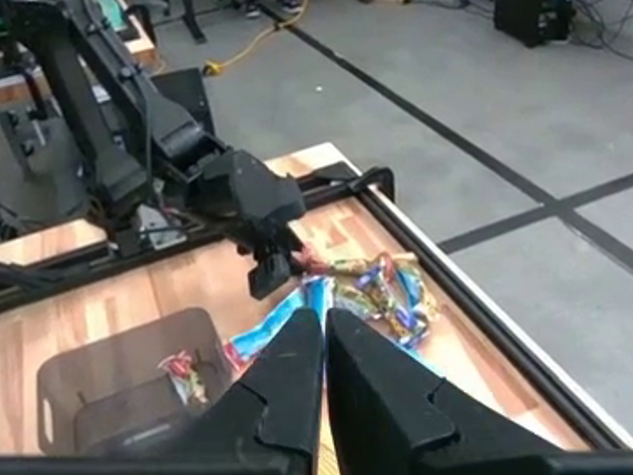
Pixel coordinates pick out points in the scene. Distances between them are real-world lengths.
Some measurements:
> So how far is the spot at pixel (78, 409) from the spot at pixel (301, 410)?
I'd say 664 mm.
> I'm trying to figure out if the spot at pixel (115, 416) or the spot at pixel (612, 389) is closer to the camera. Which?
The spot at pixel (115, 416) is the nearer one.
> How far back from the lens is the spot at pixel (301, 410)?
About 67 mm from the camera.
> How far off is the spot at pixel (69, 380) from whoever took this picture?
About 628 mm from the camera.
> Can you tell if the spot at pixel (463, 384) is more than 400 mm away from the camera?
yes
